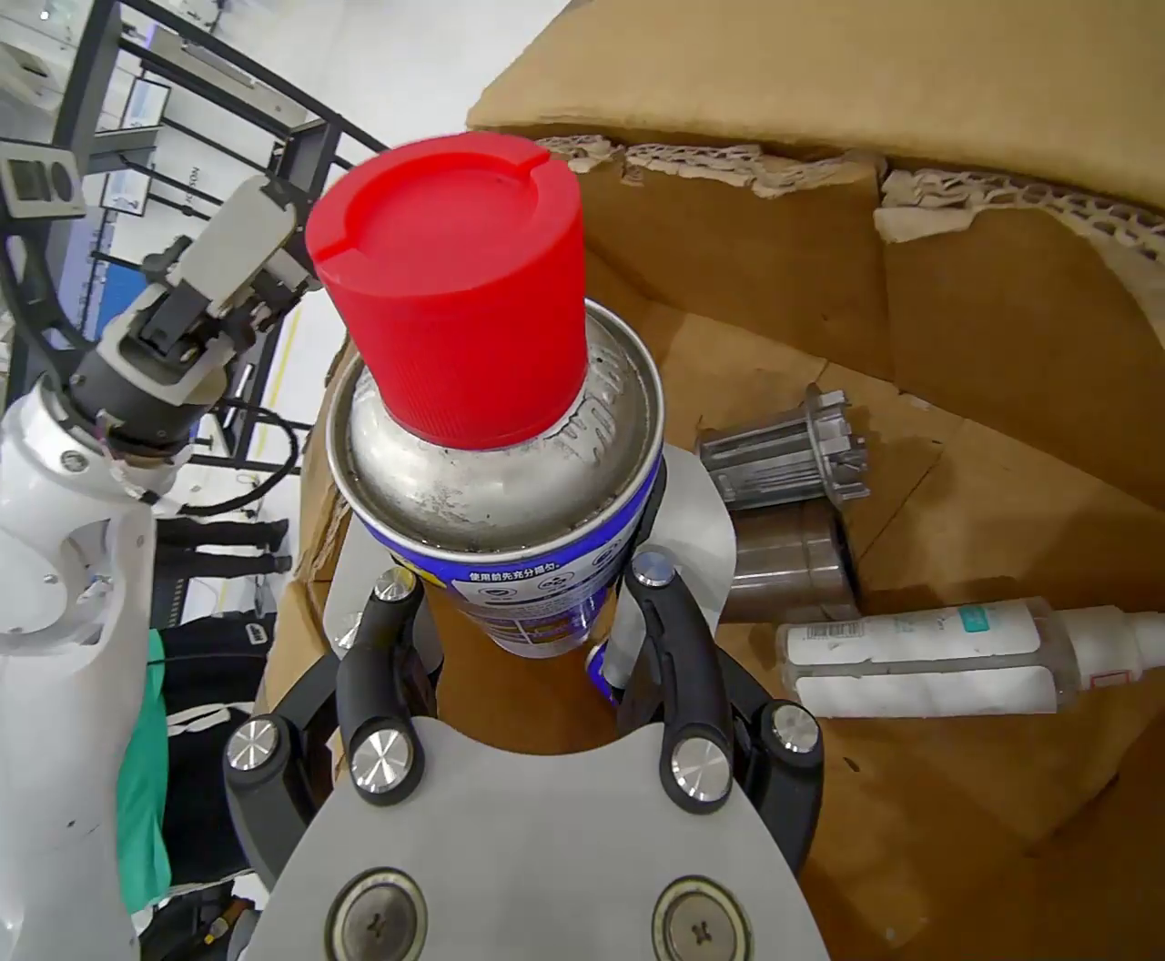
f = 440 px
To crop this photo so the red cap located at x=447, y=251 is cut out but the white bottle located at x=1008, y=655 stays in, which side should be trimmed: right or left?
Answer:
left
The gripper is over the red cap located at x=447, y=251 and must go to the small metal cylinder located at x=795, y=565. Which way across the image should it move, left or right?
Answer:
right
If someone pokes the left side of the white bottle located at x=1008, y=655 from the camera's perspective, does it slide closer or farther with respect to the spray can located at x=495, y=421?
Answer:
farther
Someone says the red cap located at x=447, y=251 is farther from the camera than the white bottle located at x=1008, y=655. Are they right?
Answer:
no
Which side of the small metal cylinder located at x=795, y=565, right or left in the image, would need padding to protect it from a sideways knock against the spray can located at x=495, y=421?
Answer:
left
